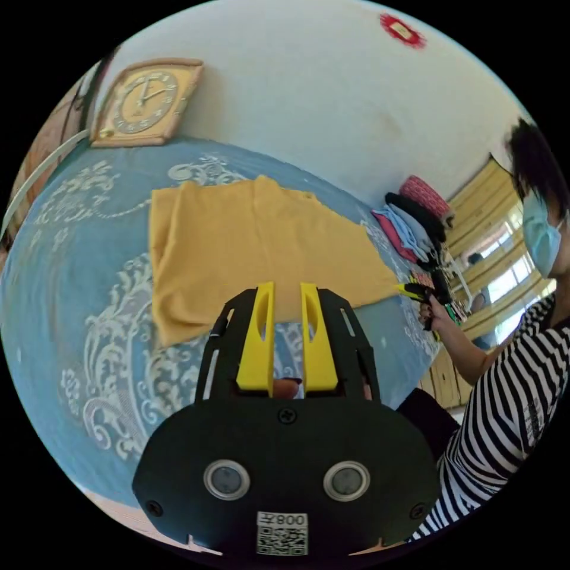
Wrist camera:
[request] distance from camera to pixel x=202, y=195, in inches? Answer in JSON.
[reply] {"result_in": 13.0}
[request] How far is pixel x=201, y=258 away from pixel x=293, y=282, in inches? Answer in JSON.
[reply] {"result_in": 7.2}
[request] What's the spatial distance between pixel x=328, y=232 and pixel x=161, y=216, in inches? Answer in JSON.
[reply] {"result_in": 18.2}
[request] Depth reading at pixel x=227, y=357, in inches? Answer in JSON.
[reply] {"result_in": 2.8}
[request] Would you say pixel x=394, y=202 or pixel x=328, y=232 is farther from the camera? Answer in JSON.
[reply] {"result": "pixel x=394, y=202"}
